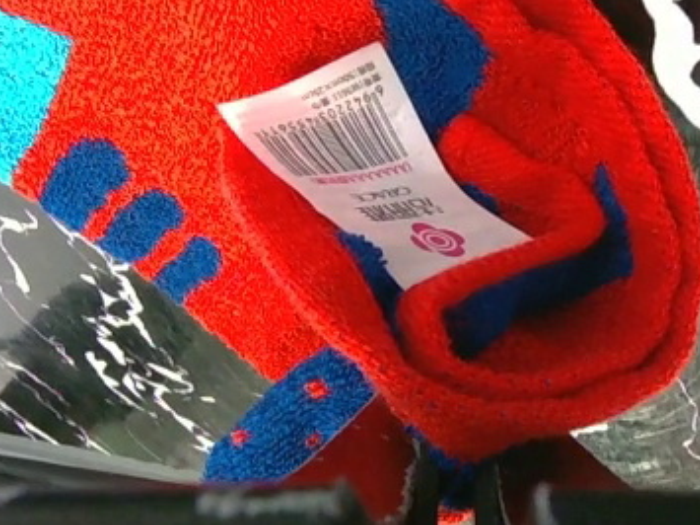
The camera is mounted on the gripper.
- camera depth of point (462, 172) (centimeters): 12.3
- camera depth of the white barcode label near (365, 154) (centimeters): 12.8
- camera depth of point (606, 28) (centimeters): 10.4
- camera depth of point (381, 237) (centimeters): 12.7
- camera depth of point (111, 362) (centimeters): 28.8
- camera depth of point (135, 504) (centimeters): 3.5
